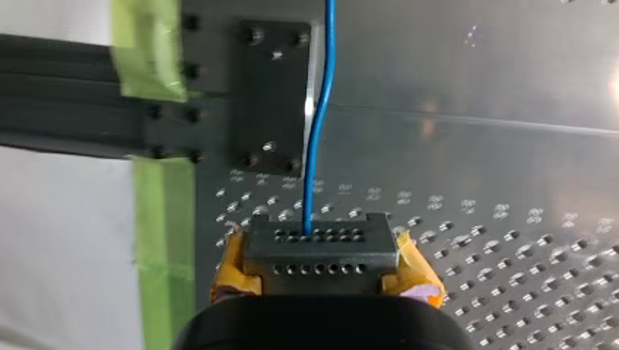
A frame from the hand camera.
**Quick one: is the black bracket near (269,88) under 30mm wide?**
No

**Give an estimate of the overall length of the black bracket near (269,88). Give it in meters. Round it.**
0.10m

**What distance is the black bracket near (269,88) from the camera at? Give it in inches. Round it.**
11in

